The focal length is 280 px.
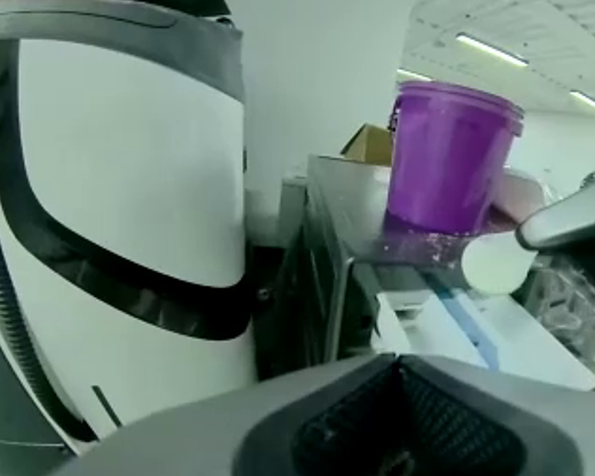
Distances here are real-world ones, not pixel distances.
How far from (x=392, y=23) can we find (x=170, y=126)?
1651mm

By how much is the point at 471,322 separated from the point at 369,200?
0.703 feet

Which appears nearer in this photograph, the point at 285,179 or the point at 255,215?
the point at 285,179

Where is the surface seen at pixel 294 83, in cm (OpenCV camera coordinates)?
(-5.1, -81.2, 142.4)

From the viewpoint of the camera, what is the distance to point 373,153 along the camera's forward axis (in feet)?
3.53

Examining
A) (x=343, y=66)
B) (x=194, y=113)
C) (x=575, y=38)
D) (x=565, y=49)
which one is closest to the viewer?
(x=194, y=113)

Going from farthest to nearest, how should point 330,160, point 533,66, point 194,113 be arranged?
point 533,66
point 330,160
point 194,113

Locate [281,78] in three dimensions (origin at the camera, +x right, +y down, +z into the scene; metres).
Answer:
(-0.121, -0.823, 1.394)

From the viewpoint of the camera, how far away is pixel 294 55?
4.423 ft

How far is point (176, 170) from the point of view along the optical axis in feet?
1.15

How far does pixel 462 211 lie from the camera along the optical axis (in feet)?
0.93

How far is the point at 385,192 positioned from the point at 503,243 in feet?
0.93

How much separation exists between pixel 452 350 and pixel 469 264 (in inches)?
3.81

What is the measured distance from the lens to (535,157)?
14.663ft

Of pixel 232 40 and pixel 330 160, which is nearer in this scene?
pixel 232 40

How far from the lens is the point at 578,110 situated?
10.961ft

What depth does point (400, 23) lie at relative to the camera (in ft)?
4.42

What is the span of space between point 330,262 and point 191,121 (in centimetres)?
23.5

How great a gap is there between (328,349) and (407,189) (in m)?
0.20

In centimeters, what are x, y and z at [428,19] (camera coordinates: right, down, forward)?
(148.7, -283.7, 277.2)

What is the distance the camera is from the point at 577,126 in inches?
140.53

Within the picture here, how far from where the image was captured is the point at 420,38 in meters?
3.35

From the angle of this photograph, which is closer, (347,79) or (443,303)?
(443,303)
